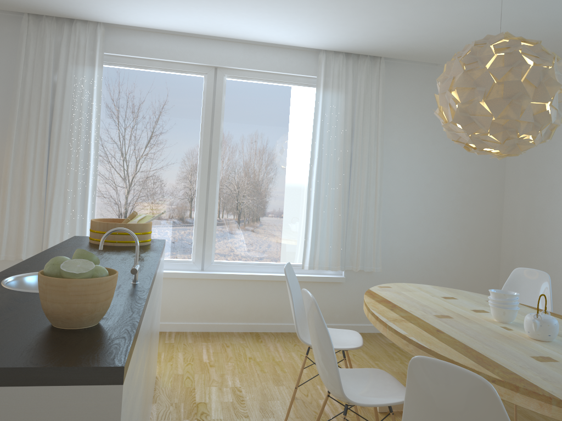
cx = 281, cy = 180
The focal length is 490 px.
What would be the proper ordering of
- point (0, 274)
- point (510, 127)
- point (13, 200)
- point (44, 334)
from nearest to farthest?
point (44, 334) → point (0, 274) → point (510, 127) → point (13, 200)

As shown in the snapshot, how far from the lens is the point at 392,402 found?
208 cm

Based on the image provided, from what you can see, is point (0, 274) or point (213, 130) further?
point (213, 130)

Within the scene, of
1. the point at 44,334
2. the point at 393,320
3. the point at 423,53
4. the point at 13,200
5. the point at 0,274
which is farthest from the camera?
the point at 423,53

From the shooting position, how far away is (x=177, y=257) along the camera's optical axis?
4.52 metres

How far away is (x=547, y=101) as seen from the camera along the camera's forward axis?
2202 millimetres

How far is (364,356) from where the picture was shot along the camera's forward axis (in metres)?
4.07

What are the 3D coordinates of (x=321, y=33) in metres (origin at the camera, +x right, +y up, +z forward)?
(0.35, 1.25, 4.15)

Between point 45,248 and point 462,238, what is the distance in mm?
3948

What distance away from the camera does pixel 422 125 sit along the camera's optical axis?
16.1 ft

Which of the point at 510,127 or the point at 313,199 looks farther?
the point at 313,199

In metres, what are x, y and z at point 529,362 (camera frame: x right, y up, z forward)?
(1.00, -0.73, 1.95)

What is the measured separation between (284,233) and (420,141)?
1654mm

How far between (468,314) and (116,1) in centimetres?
327

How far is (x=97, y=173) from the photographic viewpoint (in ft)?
14.0

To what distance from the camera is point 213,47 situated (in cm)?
450

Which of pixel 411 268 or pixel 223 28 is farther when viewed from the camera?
pixel 411 268

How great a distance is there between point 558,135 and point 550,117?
2.44 metres

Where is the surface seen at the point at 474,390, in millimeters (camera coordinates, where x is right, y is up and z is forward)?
(518, -564, 1301)

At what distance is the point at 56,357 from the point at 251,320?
360 centimetres

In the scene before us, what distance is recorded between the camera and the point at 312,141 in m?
4.66

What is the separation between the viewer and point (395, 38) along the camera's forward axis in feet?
13.6

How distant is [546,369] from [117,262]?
1910mm
